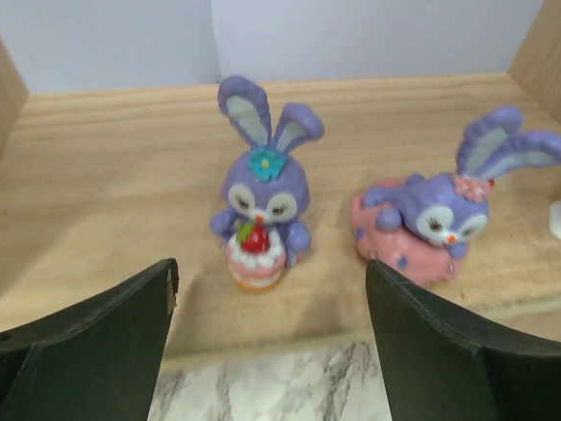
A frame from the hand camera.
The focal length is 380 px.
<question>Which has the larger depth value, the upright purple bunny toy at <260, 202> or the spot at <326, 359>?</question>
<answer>The spot at <326, 359></answer>
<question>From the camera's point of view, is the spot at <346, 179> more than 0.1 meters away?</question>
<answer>Yes</answer>
